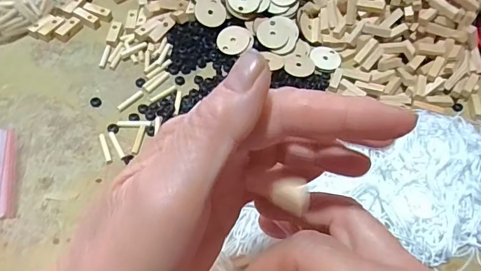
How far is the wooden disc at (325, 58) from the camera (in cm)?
46.9
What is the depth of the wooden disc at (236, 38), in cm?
45.5
